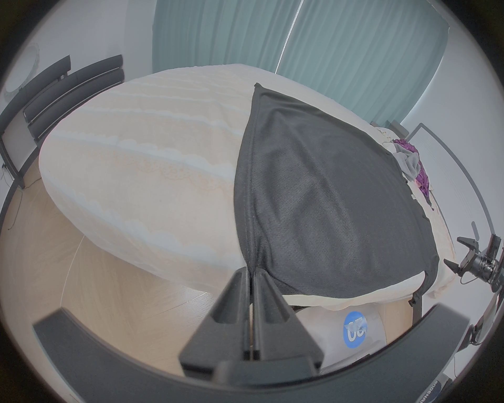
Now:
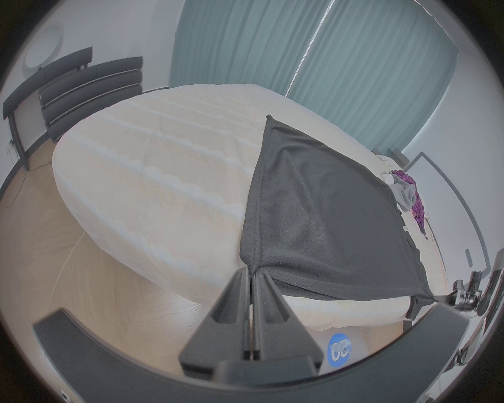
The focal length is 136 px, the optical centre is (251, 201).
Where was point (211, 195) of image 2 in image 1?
[193, 157]
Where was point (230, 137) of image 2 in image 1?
[215, 104]
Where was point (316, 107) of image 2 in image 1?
[307, 81]
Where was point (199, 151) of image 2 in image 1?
[179, 118]
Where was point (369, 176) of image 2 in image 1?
[371, 142]
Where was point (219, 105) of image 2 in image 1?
[202, 80]
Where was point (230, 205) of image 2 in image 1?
[216, 165]
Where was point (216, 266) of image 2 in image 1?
[202, 238]
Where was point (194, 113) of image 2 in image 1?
[175, 89]
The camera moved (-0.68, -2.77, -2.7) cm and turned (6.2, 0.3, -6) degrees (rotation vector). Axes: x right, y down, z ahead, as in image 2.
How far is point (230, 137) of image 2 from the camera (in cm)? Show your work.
Match in image 1: (215, 104)
Lens distortion: too large to triangulate
Estimated depth ≈ 24.0 cm
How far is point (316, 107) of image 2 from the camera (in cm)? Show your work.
Match in image 1: (307, 81)
Lens distortion: too large to triangulate
Estimated depth ≈ 124.2 cm
